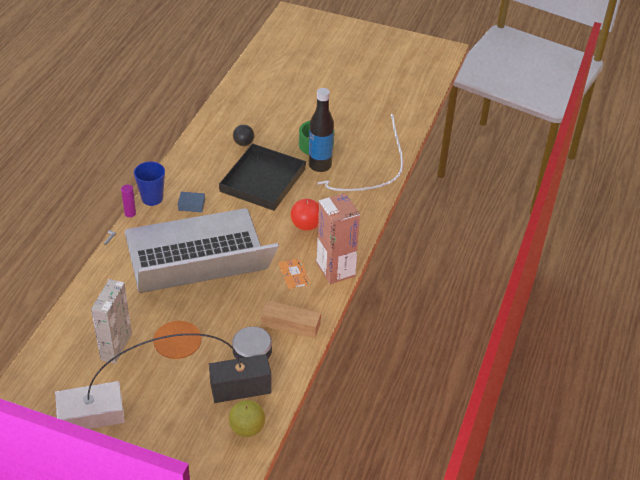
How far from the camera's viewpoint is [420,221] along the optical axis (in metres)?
3.775

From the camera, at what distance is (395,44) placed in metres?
3.065

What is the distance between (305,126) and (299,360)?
0.743m

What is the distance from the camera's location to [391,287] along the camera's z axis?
3.540m

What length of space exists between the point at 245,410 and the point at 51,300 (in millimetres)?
1600

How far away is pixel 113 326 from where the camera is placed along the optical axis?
2.130 m

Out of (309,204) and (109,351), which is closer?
(109,351)

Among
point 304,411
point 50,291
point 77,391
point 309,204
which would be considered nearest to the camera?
point 77,391

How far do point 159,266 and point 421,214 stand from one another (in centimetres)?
178.8

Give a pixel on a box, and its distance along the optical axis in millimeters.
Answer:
(337,238), 2276 millimeters

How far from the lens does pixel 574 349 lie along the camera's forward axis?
3.372m

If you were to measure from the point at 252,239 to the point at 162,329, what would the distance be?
330 mm

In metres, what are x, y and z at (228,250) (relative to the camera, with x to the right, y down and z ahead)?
(-0.213, 0.024, 2.423)

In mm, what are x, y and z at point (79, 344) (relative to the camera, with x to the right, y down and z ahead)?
(-515, 224, 2228)

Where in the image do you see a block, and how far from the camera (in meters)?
(291, 319), 2.245 meters

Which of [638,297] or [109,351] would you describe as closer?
[109,351]

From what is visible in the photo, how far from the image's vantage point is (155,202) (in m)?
2.534

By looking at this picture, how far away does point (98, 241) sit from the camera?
365.0 cm

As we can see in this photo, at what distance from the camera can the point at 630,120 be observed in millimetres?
4238
